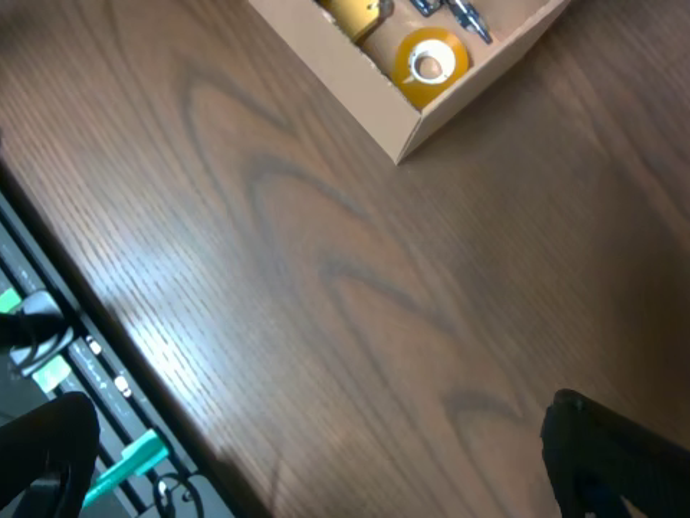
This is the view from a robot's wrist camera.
In end-effector terms, how much left/right and up/down until the tool tip points at the box seen at <351, 66> in millimeters?
right 22 millimeters; up 58 millimeters
In end-effector terms, how much left/right and up/down until the tool tip points at the tape roll seen at <434, 62> in millimeters?
right 91 millimeters; up 59 millimeters
remaining end effector advance to the box seen at <351, 66> in millimeters?
~243 millimeters
Distance from the jaw tips to the tape roll seen at <434, 62> along the approach axis in millimeters?
~316 millimeters
